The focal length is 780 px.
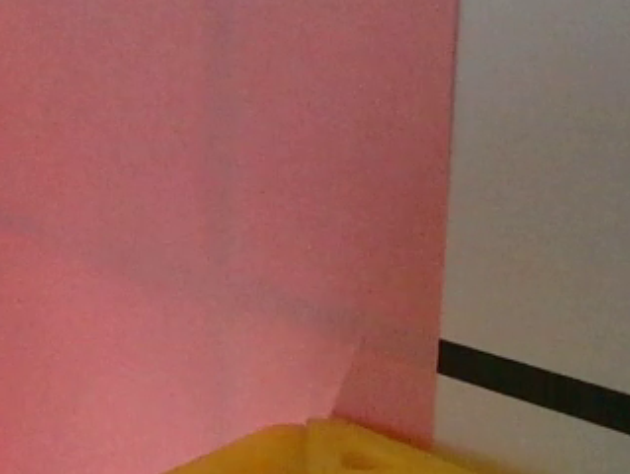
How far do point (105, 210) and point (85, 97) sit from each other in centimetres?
1.6

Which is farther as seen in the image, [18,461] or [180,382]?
[18,461]

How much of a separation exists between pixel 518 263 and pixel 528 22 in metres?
0.023

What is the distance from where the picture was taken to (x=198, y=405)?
0.107m

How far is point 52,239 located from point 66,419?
0.030 metres

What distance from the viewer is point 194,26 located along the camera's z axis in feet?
0.295

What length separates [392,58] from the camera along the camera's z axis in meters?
0.077

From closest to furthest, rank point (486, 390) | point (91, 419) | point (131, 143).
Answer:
point (486, 390) < point (131, 143) < point (91, 419)

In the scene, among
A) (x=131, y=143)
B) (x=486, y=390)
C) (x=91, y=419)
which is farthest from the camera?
(x=91, y=419)

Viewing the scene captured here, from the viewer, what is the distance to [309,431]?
0.287 feet

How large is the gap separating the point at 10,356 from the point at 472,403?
8.3 centimetres

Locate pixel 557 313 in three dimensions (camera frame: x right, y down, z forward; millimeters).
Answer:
(23, 7, 75)

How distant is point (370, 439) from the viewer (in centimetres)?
8.6

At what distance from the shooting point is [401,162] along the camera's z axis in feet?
0.261

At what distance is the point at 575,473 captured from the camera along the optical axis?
78mm

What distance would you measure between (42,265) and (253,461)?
0.180ft

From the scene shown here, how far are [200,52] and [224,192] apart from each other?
1.7cm

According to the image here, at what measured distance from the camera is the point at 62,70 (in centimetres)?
10.5

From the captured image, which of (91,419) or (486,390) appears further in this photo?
(91,419)

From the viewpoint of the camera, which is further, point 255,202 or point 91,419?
point 91,419

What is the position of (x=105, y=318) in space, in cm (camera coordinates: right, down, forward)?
(-3.0, 1.2, 11.3)

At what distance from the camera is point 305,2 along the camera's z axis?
0.265ft

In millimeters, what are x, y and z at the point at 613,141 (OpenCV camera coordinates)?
(26, -8, 67)
